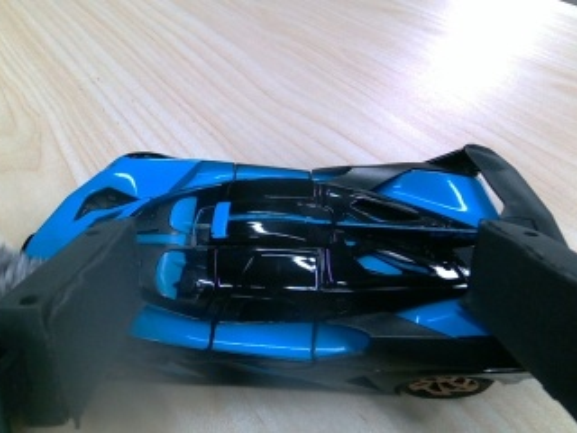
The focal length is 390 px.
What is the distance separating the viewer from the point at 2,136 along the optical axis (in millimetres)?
167

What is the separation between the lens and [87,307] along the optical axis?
0.215ft

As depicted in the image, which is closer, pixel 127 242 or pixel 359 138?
pixel 127 242

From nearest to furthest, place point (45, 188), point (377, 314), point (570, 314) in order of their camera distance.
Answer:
point (570, 314) → point (377, 314) → point (45, 188)

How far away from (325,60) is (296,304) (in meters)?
0.165

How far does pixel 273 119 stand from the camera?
182 millimetres

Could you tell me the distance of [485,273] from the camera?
3.23 inches

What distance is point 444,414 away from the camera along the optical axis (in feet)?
0.349

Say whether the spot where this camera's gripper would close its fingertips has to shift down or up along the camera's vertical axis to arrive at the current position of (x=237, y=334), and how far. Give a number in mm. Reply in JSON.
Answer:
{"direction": "down", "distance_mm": 22}

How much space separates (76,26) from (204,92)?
11.1 centimetres

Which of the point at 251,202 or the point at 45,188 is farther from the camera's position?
the point at 45,188

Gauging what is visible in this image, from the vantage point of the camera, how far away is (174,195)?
118mm

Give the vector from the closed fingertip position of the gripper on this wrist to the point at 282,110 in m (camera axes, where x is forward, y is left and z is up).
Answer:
(0.074, 0.006, 0.057)

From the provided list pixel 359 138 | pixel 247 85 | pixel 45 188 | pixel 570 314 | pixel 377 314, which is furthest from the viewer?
pixel 247 85

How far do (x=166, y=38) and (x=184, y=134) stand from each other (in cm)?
9.0

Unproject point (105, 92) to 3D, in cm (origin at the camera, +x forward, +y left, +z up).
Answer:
(19.1, 9.1, 6.2)

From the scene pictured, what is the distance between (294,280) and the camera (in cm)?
9.4

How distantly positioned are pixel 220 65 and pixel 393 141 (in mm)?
102

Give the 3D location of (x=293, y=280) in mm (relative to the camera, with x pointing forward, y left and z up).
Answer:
(94, -1, -15)

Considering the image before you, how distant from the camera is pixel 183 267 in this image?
0.100m

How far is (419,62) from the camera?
0.727 feet

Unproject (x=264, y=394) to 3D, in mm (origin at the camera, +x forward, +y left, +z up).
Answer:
(106, 7, -48)

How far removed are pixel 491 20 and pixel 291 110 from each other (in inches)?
6.56

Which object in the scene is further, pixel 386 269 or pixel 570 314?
pixel 386 269

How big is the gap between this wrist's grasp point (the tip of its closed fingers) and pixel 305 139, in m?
0.074

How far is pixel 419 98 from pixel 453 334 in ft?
0.463

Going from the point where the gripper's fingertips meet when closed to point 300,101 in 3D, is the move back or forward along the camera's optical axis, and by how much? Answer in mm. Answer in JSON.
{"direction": "forward", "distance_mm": 80}
